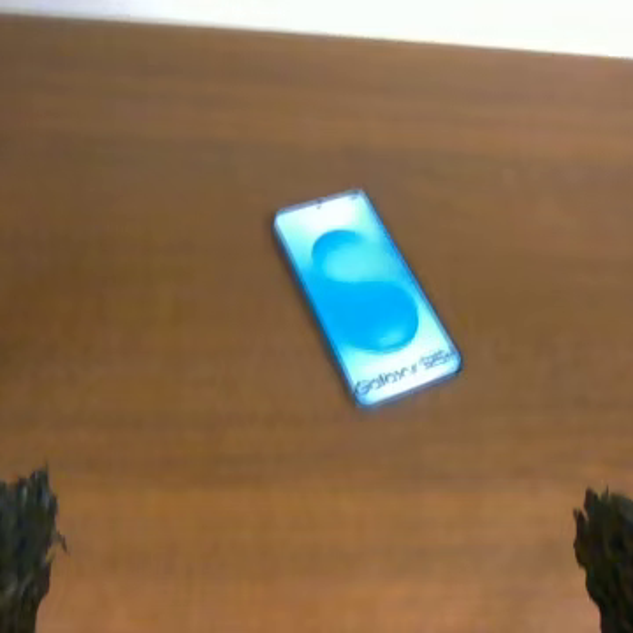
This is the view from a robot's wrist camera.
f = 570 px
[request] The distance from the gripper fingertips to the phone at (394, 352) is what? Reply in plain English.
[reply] approx 27.3 cm
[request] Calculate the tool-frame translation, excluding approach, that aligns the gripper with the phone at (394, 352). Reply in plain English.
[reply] The gripper should go 4.2 cm right and 10.8 cm down.
